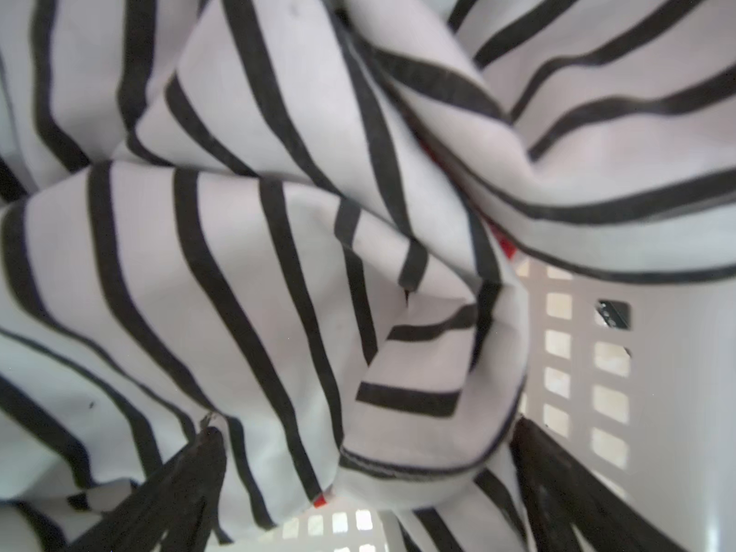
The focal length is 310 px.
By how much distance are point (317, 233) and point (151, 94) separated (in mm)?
50

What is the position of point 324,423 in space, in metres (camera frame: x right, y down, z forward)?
(-0.014, 0.046, 0.105)

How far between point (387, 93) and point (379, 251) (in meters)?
0.032

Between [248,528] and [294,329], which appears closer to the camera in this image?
[294,329]

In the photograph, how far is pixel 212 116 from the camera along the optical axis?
0.066 meters

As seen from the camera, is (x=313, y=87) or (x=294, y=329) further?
(x=294, y=329)

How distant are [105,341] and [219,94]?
0.063 meters

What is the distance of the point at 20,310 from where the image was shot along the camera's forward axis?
2.88 inches

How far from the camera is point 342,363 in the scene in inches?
3.90

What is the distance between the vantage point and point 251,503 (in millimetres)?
109

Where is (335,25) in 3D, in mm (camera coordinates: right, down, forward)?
(-6, -44, 56)

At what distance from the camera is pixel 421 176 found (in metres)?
0.067

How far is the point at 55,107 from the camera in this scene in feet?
0.234

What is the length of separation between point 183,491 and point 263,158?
7.7 cm

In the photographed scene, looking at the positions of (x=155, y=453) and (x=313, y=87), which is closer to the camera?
(x=313, y=87)

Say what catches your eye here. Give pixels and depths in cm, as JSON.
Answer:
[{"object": "striped cloth", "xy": [224, 286], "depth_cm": 7.8}]

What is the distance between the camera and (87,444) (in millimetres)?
101

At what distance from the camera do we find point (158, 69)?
0.233 feet
